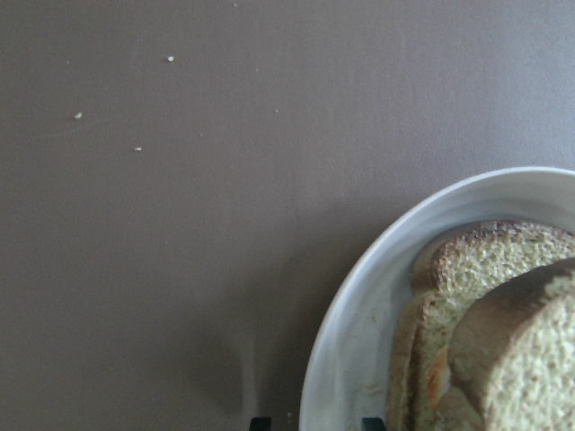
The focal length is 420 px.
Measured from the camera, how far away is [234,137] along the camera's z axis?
0.17 meters

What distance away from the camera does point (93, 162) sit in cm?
15.7

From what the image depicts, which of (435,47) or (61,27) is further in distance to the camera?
(435,47)

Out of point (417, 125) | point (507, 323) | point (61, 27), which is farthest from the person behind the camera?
point (417, 125)

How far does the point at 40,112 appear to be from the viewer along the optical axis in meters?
0.15

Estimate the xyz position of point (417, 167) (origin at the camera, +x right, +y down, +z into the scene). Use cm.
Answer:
(5.7, -2.2, 18.5)

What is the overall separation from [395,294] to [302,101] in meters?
0.09

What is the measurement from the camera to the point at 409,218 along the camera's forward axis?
162 millimetres

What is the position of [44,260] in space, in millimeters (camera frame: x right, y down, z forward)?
(-89, 16, 153)

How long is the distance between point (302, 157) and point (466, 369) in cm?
9.8

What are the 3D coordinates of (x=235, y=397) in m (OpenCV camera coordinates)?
(-0.021, 0.071, 0.166)

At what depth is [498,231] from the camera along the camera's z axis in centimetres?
16.9

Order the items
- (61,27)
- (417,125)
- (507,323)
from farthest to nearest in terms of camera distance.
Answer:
(417,125) → (61,27) → (507,323)

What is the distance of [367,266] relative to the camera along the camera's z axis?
0.16 m

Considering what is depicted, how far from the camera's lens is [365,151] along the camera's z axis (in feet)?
0.59

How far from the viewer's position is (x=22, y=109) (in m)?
0.15

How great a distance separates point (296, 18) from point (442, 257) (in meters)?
0.12

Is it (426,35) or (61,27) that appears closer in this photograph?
(61,27)

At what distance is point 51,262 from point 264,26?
0.12m

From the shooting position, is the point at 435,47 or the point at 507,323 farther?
the point at 435,47

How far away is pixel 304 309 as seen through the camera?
0.17m

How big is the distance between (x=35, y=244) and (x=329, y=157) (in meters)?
0.12
